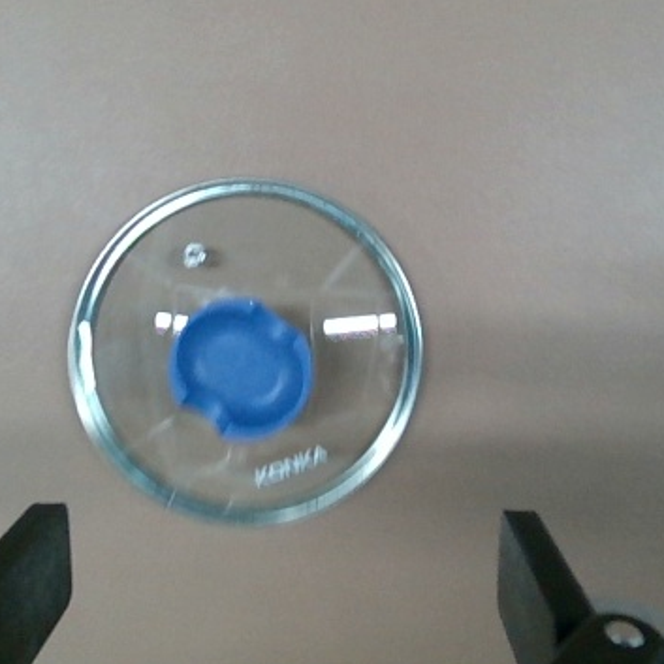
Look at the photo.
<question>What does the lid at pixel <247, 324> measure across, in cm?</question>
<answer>17.4 centimetres</answer>
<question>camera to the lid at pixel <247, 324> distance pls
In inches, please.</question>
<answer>12.4 inches</answer>
